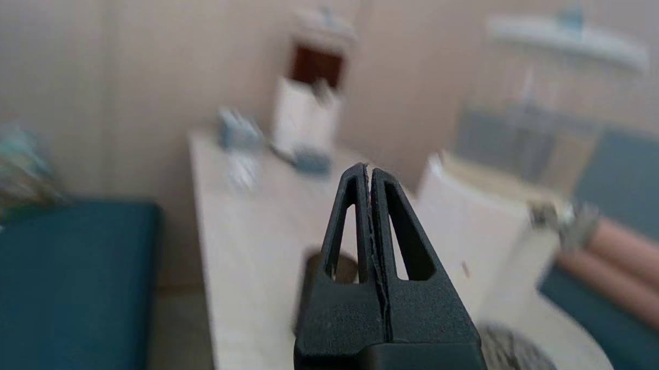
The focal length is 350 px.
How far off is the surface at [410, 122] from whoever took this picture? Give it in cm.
The surface at [410, 122] sits about 168.7 centimeters away.
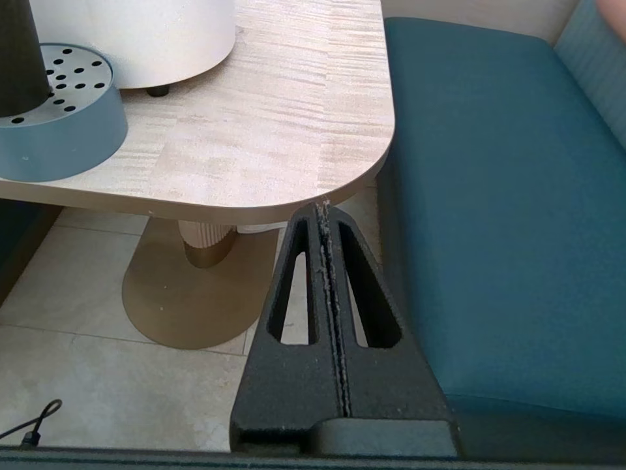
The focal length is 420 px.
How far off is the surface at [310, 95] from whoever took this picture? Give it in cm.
The surface at [310, 95] sits about 39.0 centimeters away.
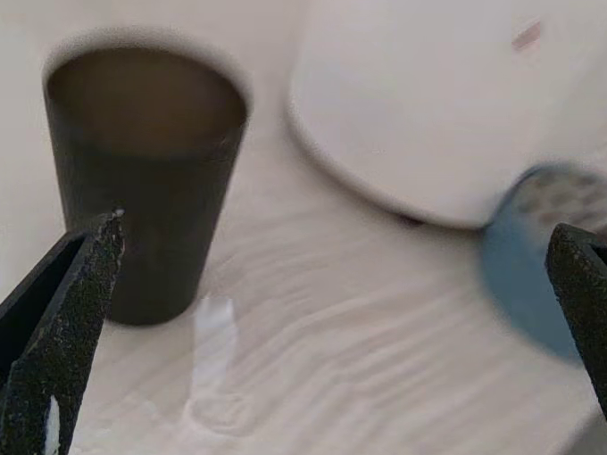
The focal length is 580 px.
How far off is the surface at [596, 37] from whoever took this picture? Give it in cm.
The surface at [596, 37] sits about 29.5 centimeters away.
